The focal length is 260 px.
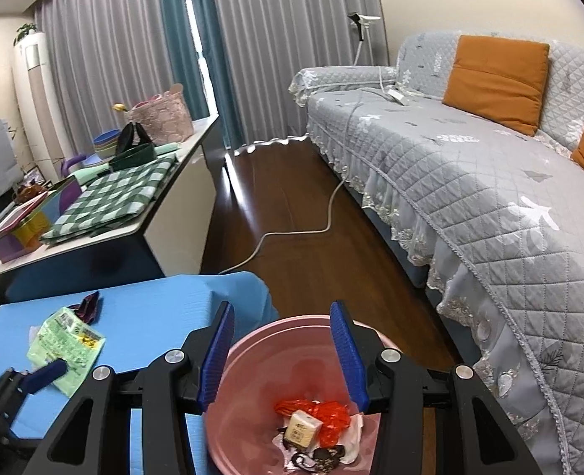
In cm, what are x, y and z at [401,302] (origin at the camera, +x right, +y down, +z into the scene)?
(30.2, 17.5, 64.6)

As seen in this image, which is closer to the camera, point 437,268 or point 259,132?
point 437,268

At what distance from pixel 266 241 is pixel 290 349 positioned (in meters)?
0.63

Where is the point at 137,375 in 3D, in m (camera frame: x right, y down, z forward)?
(-0.053, 0.047, 0.067)

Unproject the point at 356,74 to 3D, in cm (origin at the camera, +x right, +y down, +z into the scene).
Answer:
(42.2, -104.7, 138.0)

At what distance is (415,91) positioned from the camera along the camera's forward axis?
1.20 m

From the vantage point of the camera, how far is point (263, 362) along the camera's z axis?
33.8 centimetres

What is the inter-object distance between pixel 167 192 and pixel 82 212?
0.19 meters

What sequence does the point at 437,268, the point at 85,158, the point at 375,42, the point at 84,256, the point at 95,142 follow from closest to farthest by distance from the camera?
the point at 84,256
the point at 437,268
the point at 95,142
the point at 85,158
the point at 375,42

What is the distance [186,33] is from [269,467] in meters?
2.40

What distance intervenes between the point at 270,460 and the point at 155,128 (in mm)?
970

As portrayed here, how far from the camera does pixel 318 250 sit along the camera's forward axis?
0.88 metres

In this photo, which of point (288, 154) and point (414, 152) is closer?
point (414, 152)

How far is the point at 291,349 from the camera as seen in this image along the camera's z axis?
0.35 m

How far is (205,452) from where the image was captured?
0.18 m

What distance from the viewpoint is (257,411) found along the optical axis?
0.36m

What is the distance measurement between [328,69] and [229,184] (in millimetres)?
970

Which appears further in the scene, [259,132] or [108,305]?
[259,132]

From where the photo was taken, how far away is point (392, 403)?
57 millimetres

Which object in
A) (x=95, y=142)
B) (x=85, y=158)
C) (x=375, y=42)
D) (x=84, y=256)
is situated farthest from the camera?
(x=375, y=42)

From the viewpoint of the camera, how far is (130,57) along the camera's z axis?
55.39 inches

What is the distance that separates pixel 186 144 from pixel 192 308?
1.998ft

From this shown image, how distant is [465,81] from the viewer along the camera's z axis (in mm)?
734
